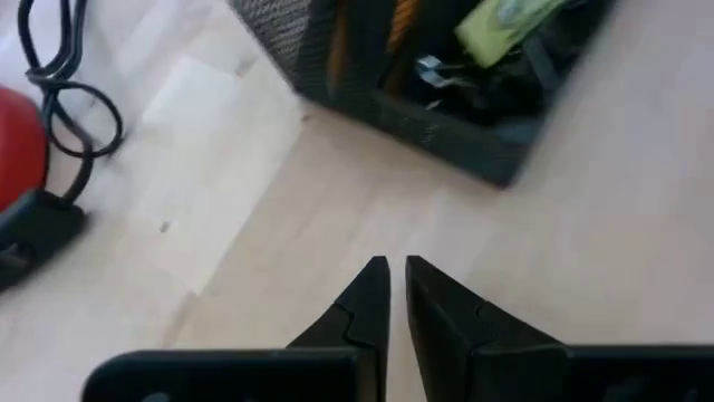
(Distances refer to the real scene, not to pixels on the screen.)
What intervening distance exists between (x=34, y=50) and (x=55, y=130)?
0.216 feet

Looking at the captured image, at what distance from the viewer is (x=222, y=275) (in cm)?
16.1

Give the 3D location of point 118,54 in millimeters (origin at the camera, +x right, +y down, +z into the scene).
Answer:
(-147, -92, 218)

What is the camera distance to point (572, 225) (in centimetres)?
13.2

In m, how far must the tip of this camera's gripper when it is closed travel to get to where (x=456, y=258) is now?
0.04

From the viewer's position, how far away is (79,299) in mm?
177

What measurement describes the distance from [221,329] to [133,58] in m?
0.17

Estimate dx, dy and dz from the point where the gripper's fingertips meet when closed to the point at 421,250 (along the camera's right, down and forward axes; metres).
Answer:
(0.014, -0.001, 0.034)

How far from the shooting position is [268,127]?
176 millimetres

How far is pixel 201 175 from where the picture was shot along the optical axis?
0.18 metres

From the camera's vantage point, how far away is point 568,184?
13.6 centimetres

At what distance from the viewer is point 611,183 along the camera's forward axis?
13.2cm

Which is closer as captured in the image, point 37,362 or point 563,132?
point 563,132

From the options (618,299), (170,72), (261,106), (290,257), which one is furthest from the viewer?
(170,72)

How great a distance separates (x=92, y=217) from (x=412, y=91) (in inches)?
6.95

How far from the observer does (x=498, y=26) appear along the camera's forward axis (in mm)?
128

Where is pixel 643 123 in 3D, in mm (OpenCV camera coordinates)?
(106, -31, 134)

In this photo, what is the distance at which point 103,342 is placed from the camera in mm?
167

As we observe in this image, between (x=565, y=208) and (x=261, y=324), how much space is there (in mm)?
128

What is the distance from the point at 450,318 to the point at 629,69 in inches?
5.39

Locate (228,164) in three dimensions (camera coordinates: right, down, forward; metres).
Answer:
(-0.064, -0.020, 0.176)

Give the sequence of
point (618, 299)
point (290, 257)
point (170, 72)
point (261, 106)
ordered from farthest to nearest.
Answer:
point (170, 72), point (261, 106), point (290, 257), point (618, 299)

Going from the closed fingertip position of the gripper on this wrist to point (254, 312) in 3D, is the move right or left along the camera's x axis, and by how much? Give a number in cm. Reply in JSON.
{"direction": "left", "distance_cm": 5.5}

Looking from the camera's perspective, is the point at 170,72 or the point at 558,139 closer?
the point at 558,139

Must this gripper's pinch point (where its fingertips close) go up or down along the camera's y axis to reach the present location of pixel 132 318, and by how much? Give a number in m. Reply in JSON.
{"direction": "down", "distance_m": 0.034}

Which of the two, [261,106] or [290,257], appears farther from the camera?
[261,106]

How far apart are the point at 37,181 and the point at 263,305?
0.15 metres
